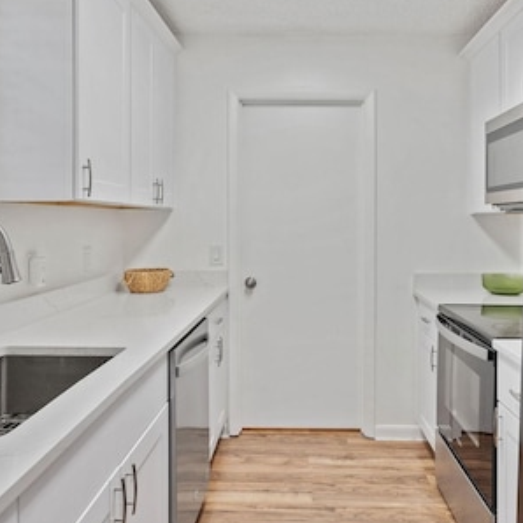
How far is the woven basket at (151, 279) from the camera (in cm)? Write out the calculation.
Edges: (122, 279), (173, 277)
True size ≈ 26.3 cm
Apparent size = sqrt((173 - 122)^2 + (279 - 277)^2) = 51 px
Focal length ≈ 560 px
Distance = focal length * true size / apparent size = 560 * 26.3 / 51 = 288.8 cm
